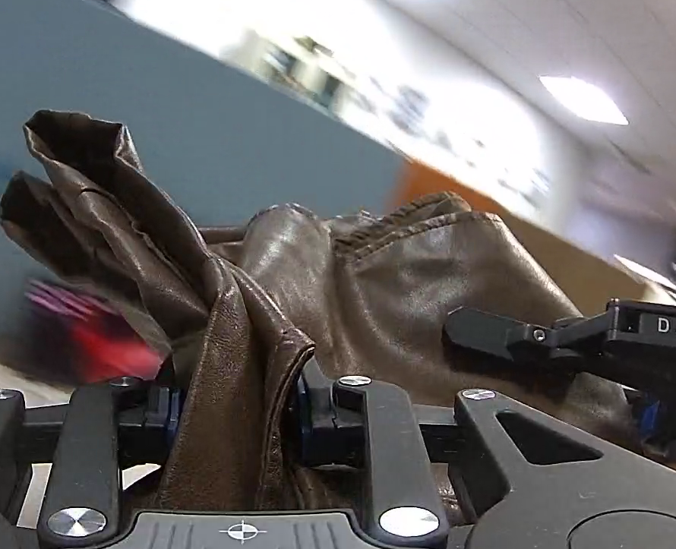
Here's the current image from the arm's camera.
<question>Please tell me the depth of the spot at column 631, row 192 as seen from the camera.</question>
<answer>Approximately 534.1 cm.</answer>
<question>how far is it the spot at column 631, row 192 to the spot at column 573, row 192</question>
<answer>Approximately 64.8 cm.</answer>
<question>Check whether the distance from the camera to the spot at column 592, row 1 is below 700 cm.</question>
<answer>Yes.</answer>
